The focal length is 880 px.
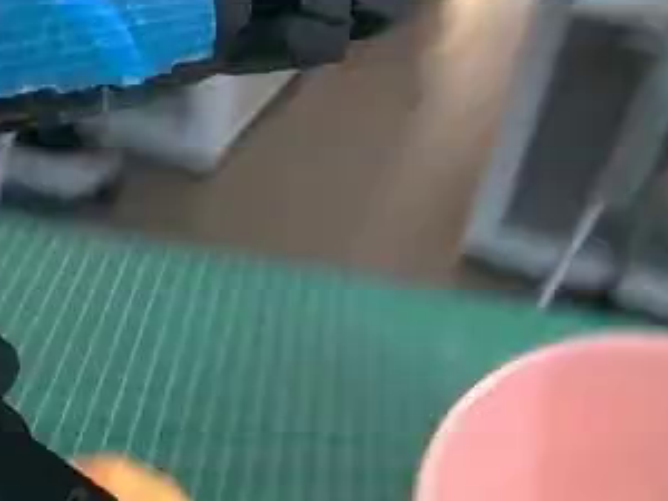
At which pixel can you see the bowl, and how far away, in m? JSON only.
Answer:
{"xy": [551, 453], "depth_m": 0.299}

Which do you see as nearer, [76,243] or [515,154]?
[76,243]

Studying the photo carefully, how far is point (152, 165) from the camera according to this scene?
1.404 m

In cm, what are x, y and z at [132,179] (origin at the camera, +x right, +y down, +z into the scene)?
(-32.3, -11.4, 137.0)

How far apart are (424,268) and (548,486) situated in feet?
3.381

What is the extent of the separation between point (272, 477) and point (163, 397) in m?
0.059

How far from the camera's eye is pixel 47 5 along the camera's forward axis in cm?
6.5

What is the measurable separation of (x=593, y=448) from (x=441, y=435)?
0.091 meters

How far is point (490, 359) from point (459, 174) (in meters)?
1.158

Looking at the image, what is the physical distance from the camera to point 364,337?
0.421 metres

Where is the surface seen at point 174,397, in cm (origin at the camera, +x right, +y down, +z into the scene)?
(-6.7, 6.2, 36.5)

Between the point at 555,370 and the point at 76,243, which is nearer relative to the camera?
the point at 555,370

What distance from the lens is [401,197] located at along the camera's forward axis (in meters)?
1.473

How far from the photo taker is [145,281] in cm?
42.5

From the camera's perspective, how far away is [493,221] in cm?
145.7

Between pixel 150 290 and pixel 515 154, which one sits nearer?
pixel 150 290

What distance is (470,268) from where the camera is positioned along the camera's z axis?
137.0 centimetres

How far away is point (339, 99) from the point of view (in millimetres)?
1710
